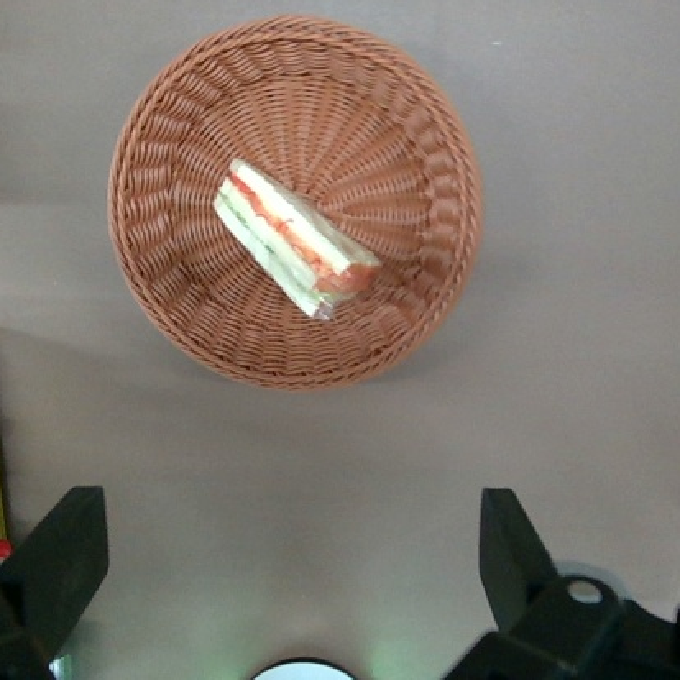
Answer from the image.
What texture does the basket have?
A woven wicker texture
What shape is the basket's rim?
The basket's rim is round.
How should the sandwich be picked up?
Grip it gently by its sides so the soft bread and filling aren't squashed.
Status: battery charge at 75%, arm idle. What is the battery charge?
75%
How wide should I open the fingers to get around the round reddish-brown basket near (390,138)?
The width across the round reddish-brown basket near (390,138) works out to 11.4 in.
